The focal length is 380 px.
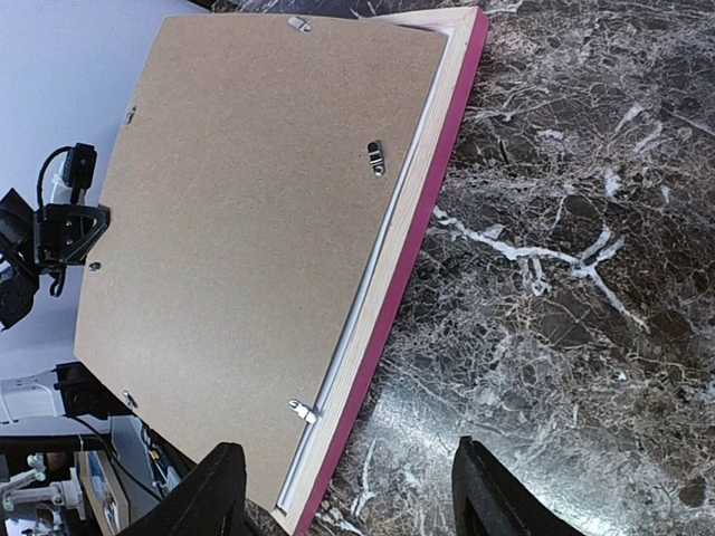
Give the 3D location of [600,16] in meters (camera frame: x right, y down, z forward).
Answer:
(0.158, -0.158, 0.166)

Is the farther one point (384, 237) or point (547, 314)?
point (384, 237)

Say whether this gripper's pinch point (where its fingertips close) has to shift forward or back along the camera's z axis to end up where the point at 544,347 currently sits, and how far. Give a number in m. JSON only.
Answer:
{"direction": "forward", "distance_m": 0.091}

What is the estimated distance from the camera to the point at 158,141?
1.042 ft

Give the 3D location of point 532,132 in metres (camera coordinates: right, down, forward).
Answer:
(0.109, -0.081, 0.199)

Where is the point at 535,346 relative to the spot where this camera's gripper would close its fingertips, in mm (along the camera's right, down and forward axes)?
(101, -10, 94)

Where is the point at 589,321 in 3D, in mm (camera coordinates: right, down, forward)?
(125, 27, 169)

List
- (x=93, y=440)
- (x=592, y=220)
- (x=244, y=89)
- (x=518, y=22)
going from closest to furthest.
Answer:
1. (x=592, y=220)
2. (x=518, y=22)
3. (x=244, y=89)
4. (x=93, y=440)

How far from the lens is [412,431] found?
0.231 meters

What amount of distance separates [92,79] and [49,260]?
42.4 cm

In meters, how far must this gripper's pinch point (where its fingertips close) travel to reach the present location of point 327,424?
0.162

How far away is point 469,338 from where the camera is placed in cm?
21.5

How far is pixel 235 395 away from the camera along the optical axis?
0.271m

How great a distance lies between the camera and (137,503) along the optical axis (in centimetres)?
59.5

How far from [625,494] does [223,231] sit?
0.312m

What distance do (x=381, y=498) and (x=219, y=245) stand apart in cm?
22.3

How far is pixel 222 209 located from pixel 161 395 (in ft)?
0.583

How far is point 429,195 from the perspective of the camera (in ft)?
0.767

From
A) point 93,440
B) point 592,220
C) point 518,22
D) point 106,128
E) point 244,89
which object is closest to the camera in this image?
point 592,220

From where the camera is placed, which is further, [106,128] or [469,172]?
[106,128]

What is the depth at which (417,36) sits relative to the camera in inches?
9.11

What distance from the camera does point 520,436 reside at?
18.5 centimetres

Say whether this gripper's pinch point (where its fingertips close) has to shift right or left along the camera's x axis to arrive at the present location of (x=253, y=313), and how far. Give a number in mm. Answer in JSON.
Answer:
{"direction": "left", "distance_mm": 68}

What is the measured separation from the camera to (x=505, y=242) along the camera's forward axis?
20.7cm

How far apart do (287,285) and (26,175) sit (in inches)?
24.35

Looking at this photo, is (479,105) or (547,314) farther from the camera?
(479,105)

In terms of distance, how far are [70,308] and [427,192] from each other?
728mm
